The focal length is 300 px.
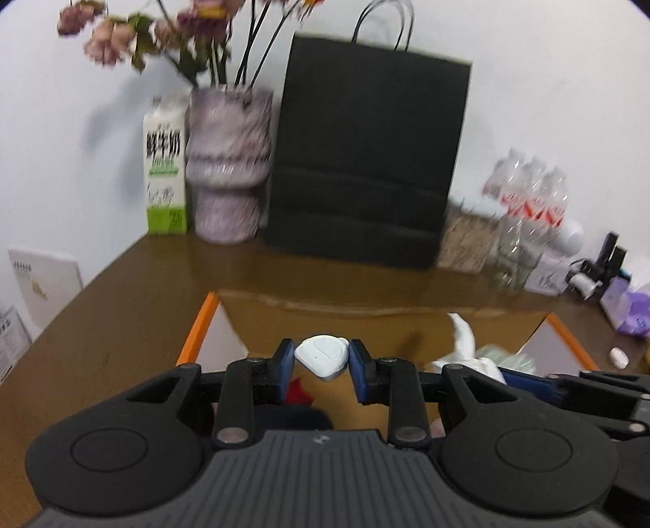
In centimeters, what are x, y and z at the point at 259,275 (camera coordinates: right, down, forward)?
(-8.4, 0.5, 40.1)

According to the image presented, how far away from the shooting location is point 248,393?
8.0 centimetres

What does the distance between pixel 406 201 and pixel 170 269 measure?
345 mm

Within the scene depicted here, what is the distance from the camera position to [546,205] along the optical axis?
1.534ft

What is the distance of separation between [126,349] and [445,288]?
42.3 centimetres

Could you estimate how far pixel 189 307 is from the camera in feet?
1.05

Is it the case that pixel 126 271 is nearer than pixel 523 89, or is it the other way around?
pixel 126 271

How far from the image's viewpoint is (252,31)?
0.939 ft

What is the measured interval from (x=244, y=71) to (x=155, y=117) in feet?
0.55

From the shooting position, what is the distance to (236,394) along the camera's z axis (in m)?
0.08

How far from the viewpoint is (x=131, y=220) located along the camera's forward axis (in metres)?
0.57

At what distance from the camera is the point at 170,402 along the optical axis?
69 mm

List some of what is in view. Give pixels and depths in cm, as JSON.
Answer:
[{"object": "open cardboard box", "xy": [194, 338], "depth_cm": 17.8}, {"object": "small white rounded case", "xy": [323, 357], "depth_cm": 14.7}]

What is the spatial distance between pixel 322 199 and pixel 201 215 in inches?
7.64

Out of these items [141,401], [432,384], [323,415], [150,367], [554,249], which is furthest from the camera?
[554,249]

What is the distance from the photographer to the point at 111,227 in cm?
57.8

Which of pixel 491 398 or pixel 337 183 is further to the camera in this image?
pixel 337 183

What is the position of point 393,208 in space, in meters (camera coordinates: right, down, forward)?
(0.101, -0.092, 0.424)
